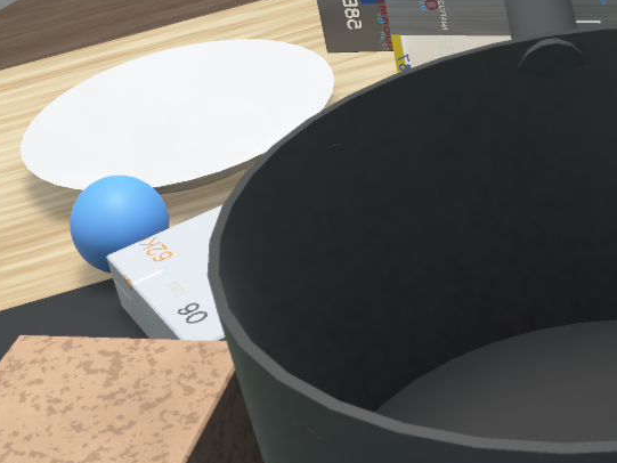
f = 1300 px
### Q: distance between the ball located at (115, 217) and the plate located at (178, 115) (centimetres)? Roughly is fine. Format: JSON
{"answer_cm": 16}

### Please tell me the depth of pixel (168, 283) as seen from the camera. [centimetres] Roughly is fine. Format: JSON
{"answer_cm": 50}

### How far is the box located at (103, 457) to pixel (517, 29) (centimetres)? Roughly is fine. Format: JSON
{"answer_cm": 19}

